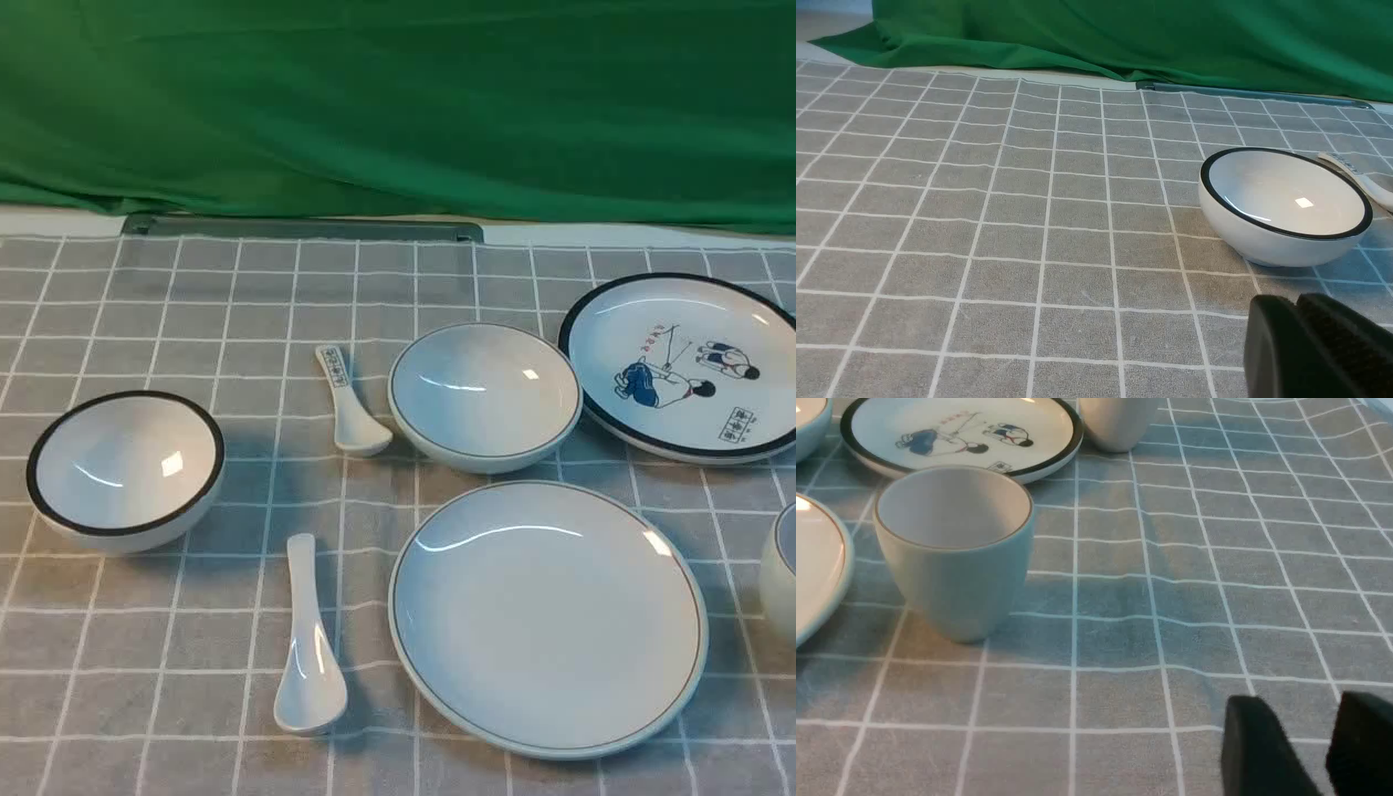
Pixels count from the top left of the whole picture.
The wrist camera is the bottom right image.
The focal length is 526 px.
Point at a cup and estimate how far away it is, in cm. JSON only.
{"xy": [954, 552], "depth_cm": 23.1}
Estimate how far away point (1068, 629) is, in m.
0.308
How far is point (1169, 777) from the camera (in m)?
0.244
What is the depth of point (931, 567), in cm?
23.7
